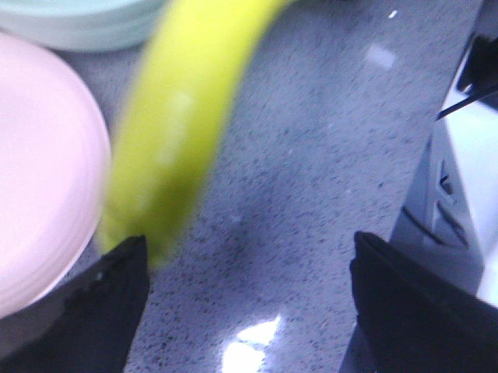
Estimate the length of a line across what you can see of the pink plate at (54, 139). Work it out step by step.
Actual span ≈ 14.7 cm
Edges: (54, 55), (54, 284)
Span in the image = 284 - 55 = 229 px
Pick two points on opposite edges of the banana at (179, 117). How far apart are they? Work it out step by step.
Actual span ≈ 3.4 cm
Edges: (131, 95), (220, 136)
Span in the image = sqrt((220 - 131)^2 + (136 - 95)^2) = 98 px
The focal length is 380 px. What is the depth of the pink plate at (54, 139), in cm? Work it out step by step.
Depth = focal length * actual span / span in the image = 380 * 14.7 / 229 = 24.4 cm
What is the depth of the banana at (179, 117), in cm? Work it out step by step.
Depth = focal length * actual span / span in the image = 380 * 3.4 / 98 = 13.2 cm
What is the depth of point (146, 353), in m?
0.244
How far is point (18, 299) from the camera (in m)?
0.233
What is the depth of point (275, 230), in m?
0.272
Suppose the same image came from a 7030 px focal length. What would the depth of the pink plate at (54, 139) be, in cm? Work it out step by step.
Depth = focal length * actual span / span in the image = 7030 * 14.7 / 229 = 451.3 cm
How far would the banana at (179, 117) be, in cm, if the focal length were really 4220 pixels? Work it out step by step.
Depth = focal length * actual span / span in the image = 4220 * 3.4 / 98 = 146.4 cm
